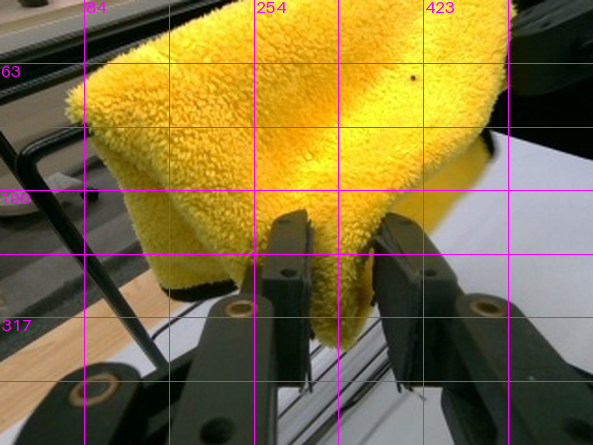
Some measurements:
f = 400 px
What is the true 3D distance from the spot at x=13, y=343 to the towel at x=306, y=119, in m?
approx. 1.393 metres

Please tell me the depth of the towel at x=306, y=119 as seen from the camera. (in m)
approx. 0.126 metres

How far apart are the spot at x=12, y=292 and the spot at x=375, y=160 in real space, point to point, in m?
approx. 1.576 metres

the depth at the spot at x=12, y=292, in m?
approx. 1.339 metres

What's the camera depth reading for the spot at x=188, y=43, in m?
approx. 0.109 metres

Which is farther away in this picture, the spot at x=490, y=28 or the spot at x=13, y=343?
the spot at x=13, y=343

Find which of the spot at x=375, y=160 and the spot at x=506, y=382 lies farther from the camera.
the spot at x=375, y=160

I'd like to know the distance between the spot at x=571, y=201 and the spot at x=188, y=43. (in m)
approx. 0.474 metres

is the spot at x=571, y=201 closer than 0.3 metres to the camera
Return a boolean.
false

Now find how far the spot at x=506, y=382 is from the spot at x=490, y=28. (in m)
approx. 0.120 metres

